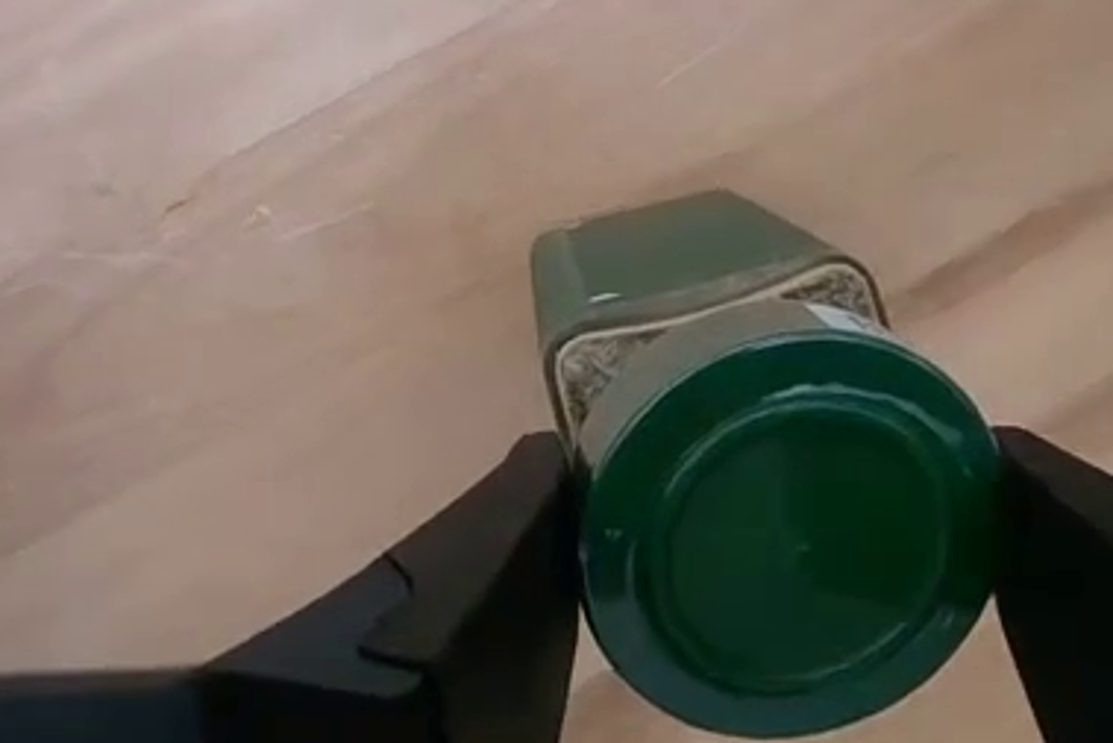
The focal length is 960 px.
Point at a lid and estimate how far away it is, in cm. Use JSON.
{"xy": [785, 527], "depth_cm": 8.9}
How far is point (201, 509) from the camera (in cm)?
19.8
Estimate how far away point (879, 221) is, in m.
0.21
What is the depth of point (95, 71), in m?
0.18
